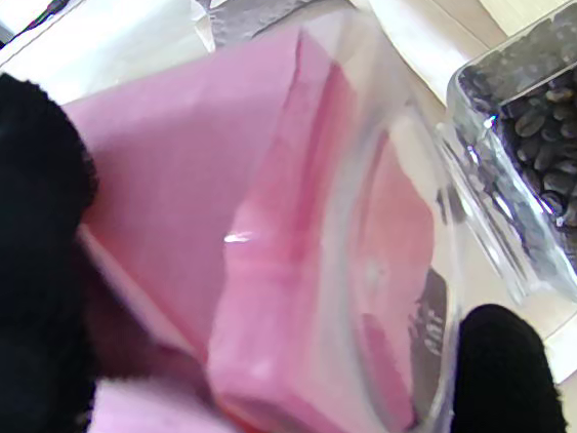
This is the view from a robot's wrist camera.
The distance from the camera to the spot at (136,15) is 1086 millimeters.
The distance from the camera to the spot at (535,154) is 221 millimeters.
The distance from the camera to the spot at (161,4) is 1052 millimeters.
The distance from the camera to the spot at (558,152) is 219 millimeters.
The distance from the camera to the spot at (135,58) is 1002 millimeters.
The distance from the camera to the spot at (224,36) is 888 millimeters.
